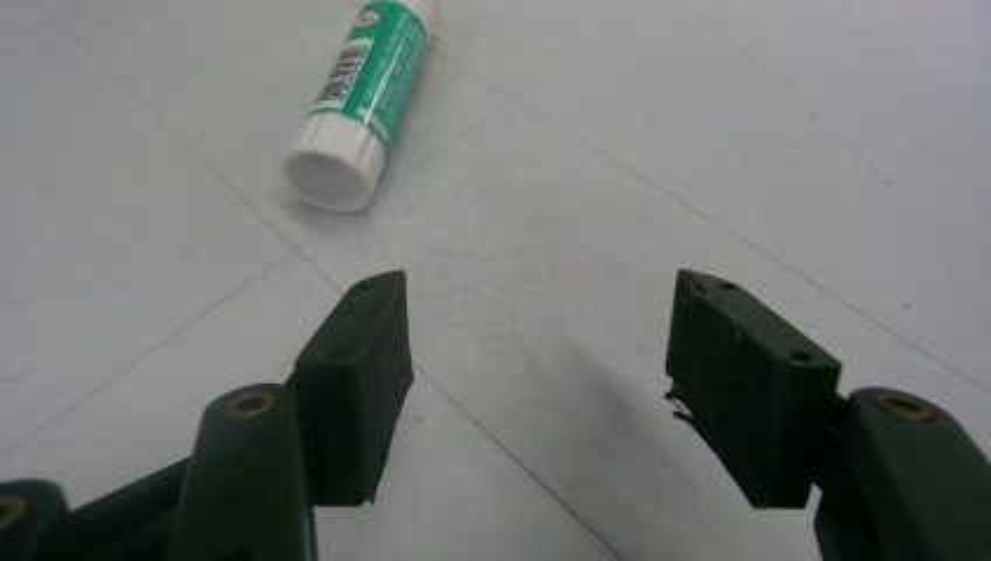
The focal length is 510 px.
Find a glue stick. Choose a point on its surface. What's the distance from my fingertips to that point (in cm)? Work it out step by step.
Where the fingertips would meet: at (534, 318), depth: about 11.2 cm
Glue stick: at (365, 106), depth: about 14.1 cm
Ahead = object depth - fingertip depth = 14.1 - 11.2 = 2.9 cm
Right of the fingertips: about -4.5 cm
Down from the fingertips: about -5.7 cm
Distance = sqrt(ahead^2 + right^2 + down^2) = sqrt(2.9^2 + (-4.5)^2 + (-5.7)^2) = 7.8 cm
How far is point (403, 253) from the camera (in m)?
0.144
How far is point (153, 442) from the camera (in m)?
0.114
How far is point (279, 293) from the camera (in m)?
0.136
